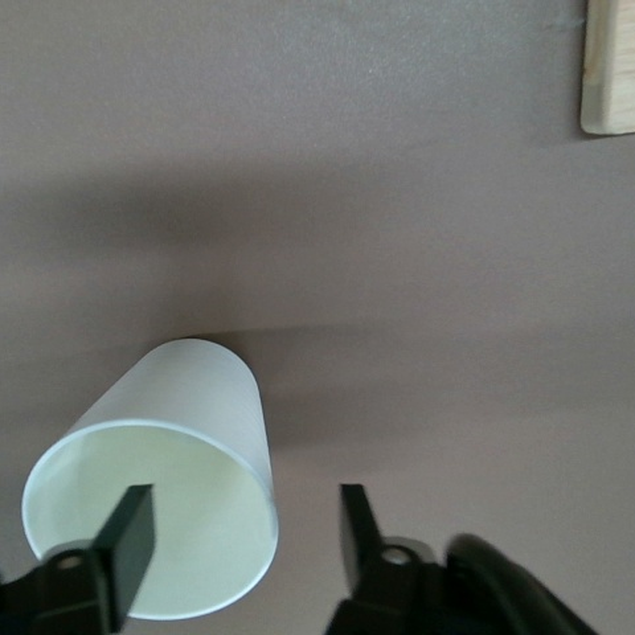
Input: how to center the jaws on the cup? left or right, up or down, how much
(in centimeters)
Output: 1.7 centimetres to the left and 3.2 centimetres up
